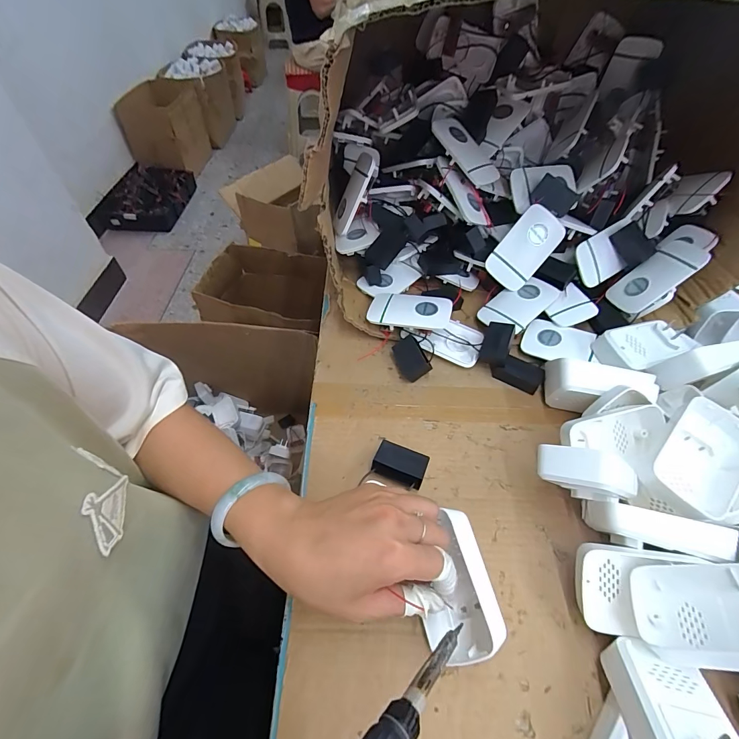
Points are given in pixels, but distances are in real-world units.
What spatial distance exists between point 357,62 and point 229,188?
1.100 meters

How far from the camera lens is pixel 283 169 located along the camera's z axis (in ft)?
5.301

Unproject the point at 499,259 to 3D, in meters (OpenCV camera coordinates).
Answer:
(0.162, -0.137, 0.463)

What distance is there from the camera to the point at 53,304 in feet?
0.847

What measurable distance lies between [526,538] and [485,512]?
38mm

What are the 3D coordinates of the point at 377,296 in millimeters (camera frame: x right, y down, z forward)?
(10, -93, 474)

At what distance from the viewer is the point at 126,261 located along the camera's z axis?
172.5cm

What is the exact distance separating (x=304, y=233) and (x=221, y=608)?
4.212 ft

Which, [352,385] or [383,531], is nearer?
[383,531]

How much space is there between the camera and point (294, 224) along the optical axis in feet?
4.672

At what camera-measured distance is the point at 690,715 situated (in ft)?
0.737

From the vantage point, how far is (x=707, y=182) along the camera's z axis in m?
0.446

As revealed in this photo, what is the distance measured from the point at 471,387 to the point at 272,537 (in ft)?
0.886

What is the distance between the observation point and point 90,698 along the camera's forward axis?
214 mm

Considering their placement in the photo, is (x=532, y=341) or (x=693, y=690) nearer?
(x=693, y=690)

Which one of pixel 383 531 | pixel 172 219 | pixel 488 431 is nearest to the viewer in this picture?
pixel 383 531

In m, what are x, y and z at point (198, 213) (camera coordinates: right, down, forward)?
(-0.922, -0.842, 2.010)

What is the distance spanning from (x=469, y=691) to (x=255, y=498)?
0.202m

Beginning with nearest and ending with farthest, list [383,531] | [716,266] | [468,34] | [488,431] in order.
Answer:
[383,531] < [488,431] < [716,266] < [468,34]

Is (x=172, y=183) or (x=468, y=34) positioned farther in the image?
(x=172, y=183)

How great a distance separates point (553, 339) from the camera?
446 mm

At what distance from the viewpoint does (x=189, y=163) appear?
2044mm

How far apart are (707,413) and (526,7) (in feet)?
1.856
